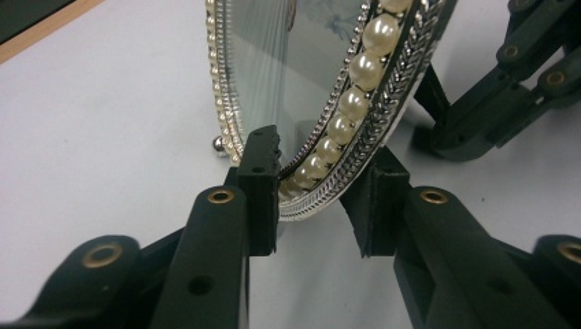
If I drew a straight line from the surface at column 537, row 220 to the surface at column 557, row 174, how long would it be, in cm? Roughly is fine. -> 3 cm.
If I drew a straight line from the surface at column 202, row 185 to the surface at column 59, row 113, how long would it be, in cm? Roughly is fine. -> 14 cm.
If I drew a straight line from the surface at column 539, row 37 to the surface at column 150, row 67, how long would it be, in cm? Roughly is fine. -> 25 cm.
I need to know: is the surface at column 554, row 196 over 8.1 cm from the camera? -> Yes.
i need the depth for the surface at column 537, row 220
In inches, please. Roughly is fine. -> 5 in.
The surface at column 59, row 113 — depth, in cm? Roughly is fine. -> 22 cm.
